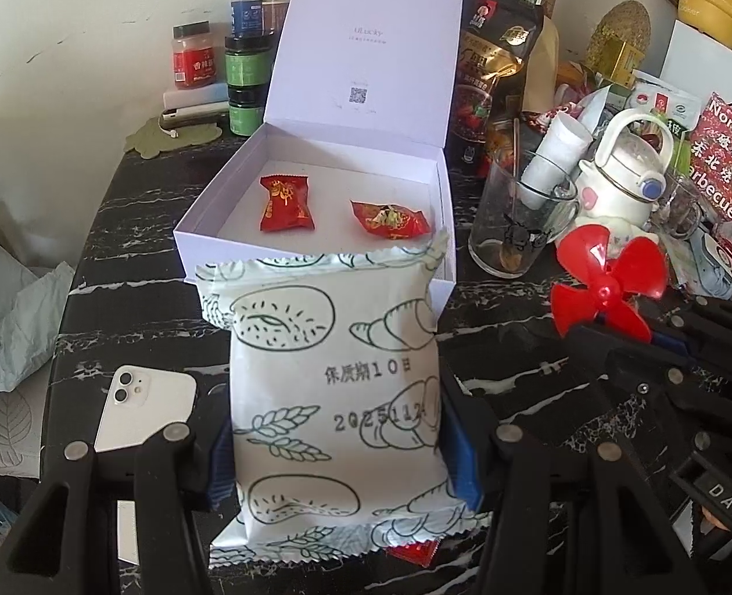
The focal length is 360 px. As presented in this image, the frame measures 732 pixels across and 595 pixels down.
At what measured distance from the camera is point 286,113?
0.385m

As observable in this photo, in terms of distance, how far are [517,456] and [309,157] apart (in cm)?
42.4

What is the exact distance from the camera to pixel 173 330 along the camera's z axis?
0.260 metres

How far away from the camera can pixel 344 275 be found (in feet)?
0.306

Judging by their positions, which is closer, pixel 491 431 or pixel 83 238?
pixel 491 431

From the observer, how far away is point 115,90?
43.0 centimetres

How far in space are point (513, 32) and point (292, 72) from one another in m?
0.287

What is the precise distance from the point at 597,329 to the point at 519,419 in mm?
163

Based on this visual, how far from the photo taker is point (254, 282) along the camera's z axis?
3.75 inches

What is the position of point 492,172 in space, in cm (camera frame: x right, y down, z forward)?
(11.3, -10.7, 28.7)

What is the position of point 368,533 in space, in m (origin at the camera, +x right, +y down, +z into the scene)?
(0.002, 0.072, 0.091)

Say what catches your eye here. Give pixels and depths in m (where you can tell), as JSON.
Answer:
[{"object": "black marble tabletop", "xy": [134, 301], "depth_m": 0.269}, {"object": "white bread packet", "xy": [334, 389], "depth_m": 0.081}, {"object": "open white box", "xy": [309, 249]}]

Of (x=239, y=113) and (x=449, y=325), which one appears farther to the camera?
(x=239, y=113)

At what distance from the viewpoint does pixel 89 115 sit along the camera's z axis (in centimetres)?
43.8

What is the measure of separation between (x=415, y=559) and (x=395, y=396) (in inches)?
6.64

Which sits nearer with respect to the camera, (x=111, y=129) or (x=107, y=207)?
(x=107, y=207)

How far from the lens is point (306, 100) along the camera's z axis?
379 mm

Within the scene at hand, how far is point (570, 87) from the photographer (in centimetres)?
49.2
